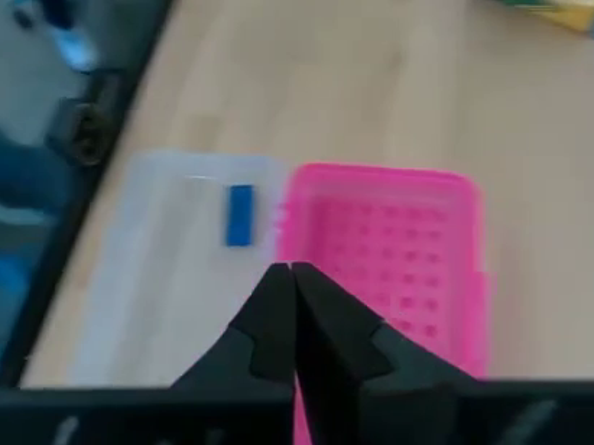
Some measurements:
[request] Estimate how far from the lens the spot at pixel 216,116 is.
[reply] Approximately 41.7 centimeters.
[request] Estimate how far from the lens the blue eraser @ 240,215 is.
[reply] Approximately 37.4 centimeters.
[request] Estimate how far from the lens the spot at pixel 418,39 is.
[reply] Approximately 41.8 centimeters.
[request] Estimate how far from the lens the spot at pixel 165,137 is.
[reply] Approximately 41.6 centimeters.
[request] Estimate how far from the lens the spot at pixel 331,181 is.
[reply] Approximately 38.3 centimeters.
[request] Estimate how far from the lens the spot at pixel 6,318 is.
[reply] Approximately 117.1 centimeters.
